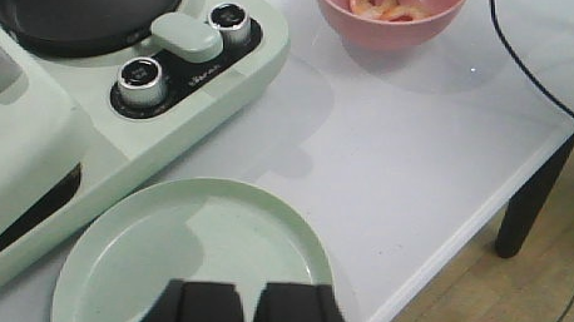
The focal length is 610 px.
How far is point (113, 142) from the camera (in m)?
0.423
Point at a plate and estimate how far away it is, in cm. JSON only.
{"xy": [202, 228], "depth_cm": 44.3}
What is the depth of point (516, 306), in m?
1.239
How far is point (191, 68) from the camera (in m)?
0.455
